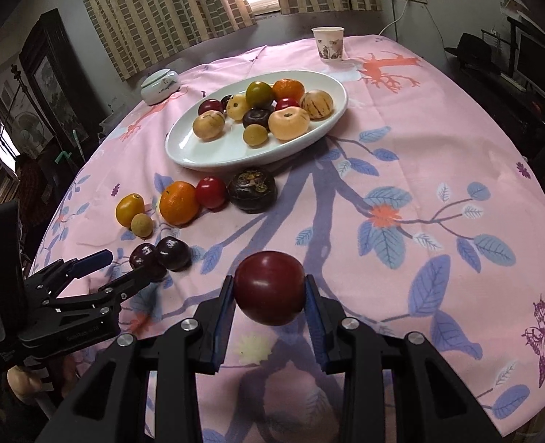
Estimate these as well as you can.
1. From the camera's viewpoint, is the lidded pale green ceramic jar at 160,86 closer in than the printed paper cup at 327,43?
no
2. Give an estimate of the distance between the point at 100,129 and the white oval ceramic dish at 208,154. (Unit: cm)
Approximately 171 cm.
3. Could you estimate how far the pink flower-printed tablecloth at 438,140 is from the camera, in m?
I'd estimate 0.19 m.
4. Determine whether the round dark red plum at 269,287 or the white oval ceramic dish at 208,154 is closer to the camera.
the round dark red plum
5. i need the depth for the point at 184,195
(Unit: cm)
Estimated at 20 cm.
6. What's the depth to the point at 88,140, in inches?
About 48 in.
